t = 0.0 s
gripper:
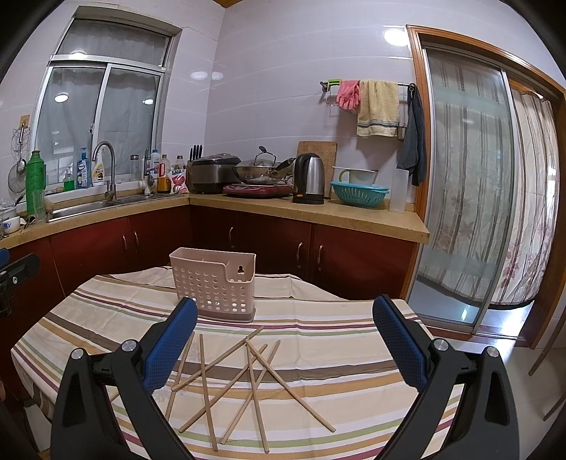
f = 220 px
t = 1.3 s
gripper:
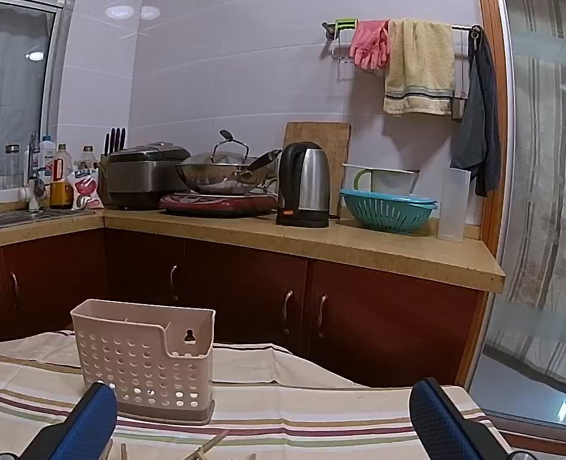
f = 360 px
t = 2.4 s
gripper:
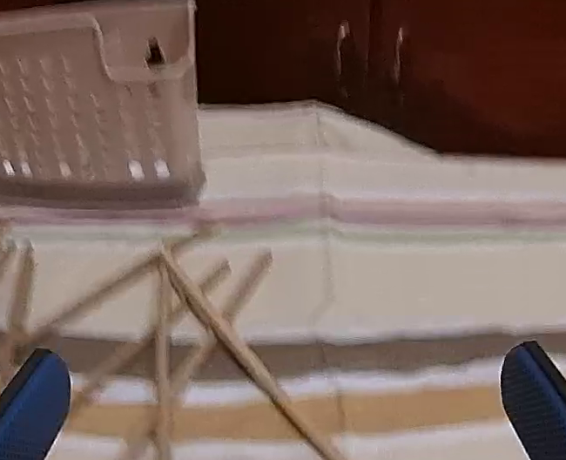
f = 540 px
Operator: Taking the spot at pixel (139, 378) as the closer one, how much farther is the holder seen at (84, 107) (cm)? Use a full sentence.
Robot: Taking the spot at pixel (139, 378) as the reference, the holder seen at (84, 107) is farther away by 9.9 cm.
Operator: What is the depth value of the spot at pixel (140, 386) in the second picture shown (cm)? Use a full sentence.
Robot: Along the camera's viewing axis, the spot at pixel (140, 386) in the second picture shown is 40.9 cm out.
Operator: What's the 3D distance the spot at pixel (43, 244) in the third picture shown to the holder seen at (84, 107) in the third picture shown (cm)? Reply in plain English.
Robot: Straight-line distance, the spot at pixel (43, 244) in the third picture shown to the holder seen at (84, 107) in the third picture shown: 10.2 cm.
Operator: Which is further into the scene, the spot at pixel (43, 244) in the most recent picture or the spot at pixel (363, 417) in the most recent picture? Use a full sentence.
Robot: Checking the spot at pixel (43, 244) in the most recent picture against the spot at pixel (363, 417) in the most recent picture, the farther from the camera turns out to be the spot at pixel (43, 244) in the most recent picture.
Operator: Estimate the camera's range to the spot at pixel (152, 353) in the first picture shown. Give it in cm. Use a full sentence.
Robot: The distance between the lens and the spot at pixel (152, 353) in the first picture shown is 6.5 cm.
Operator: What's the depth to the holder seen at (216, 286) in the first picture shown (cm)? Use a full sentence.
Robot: From the lens, the holder seen at (216, 286) in the first picture shown is about 43.5 cm away.
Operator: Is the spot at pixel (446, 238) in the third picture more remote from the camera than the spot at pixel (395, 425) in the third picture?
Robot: yes
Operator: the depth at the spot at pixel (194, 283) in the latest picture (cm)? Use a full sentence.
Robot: The photo places the spot at pixel (194, 283) in the latest picture at a depth of 31.5 cm.
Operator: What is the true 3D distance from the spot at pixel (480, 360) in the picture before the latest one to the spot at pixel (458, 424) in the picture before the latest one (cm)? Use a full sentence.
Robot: Measured in 3D, the distance from the spot at pixel (480, 360) in the picture before the latest one to the spot at pixel (458, 424) in the picture before the latest one is 154.7 cm.
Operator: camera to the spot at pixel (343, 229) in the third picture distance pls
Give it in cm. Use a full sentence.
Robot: The camera sees the spot at pixel (343, 229) in the third picture at a depth of 36.7 cm.
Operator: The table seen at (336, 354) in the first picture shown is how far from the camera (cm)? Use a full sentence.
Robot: The distance from the camera to the table seen at (336, 354) in the first picture shown is 37.5 cm.
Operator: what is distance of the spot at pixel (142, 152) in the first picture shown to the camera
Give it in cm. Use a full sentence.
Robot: Looking through the camera, the spot at pixel (142, 152) in the first picture shown is about 138.6 cm away.
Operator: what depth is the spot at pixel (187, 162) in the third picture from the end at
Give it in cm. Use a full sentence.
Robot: The spot at pixel (187, 162) in the third picture from the end lies at roughly 139.7 cm from the camera.
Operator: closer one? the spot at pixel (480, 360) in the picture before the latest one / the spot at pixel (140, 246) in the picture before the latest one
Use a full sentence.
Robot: When the spot at pixel (480, 360) in the picture before the latest one and the spot at pixel (140, 246) in the picture before the latest one are compared by distance to the camera, the closer is the spot at pixel (140, 246) in the picture before the latest one.
